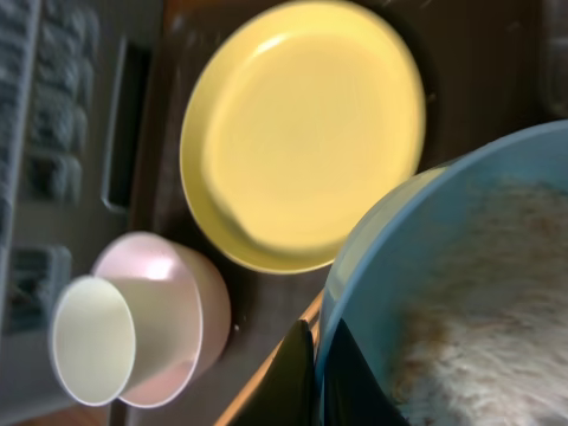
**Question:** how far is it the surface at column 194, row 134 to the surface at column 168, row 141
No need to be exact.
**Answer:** roughly 5 centimetres

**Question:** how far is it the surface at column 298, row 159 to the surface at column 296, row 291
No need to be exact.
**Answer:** roughly 9 centimetres

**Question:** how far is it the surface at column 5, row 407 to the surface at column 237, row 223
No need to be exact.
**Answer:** roughly 20 centimetres

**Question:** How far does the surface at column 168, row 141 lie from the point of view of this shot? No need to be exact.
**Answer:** roughly 34 centimetres

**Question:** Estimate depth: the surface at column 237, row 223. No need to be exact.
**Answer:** roughly 29 centimetres

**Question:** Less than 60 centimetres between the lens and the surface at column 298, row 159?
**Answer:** yes

